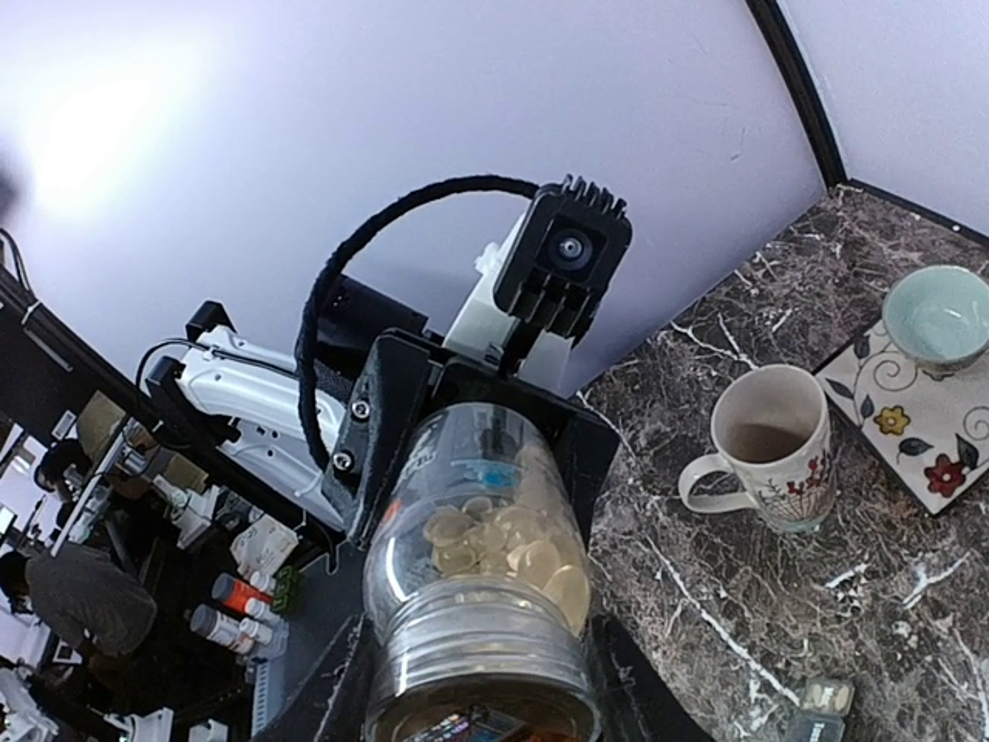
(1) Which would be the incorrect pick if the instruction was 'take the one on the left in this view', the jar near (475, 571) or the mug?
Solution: The mug.
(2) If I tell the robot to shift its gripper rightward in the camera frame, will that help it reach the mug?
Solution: Yes.
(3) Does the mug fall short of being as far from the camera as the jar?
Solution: No.
